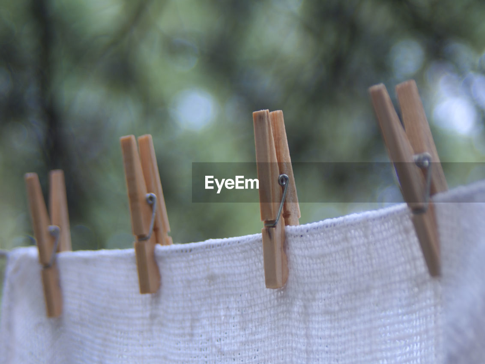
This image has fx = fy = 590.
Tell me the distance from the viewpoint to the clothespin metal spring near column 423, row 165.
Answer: 8.8 inches
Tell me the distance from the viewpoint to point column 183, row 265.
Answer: 11.9 inches
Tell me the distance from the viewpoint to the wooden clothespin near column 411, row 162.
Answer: 8.7 inches
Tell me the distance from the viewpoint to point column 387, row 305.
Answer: 9.5 inches
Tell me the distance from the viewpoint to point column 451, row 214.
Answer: 8.8 inches
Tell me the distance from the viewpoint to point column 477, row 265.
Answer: 8.6 inches
